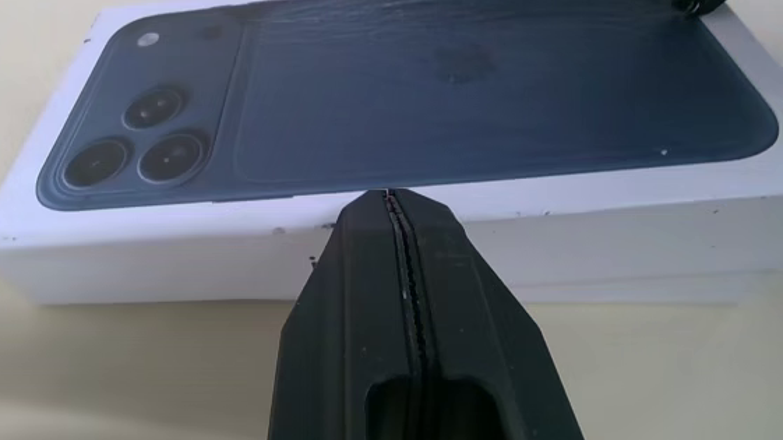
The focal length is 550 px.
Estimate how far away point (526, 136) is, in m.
0.11
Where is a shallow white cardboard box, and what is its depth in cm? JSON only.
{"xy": [691, 233], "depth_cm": 9.8}
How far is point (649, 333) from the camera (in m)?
0.11
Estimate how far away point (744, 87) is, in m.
0.11
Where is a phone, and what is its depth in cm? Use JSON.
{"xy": [564, 71], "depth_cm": 12.1}
